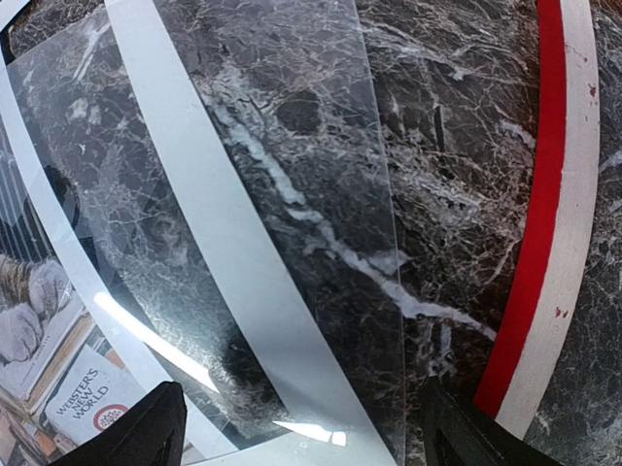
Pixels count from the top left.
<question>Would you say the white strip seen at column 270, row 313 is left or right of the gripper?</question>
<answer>left</answer>
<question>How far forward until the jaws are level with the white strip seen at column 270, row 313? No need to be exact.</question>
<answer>3 cm</answer>
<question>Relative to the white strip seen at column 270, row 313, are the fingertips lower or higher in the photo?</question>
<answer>lower</answer>
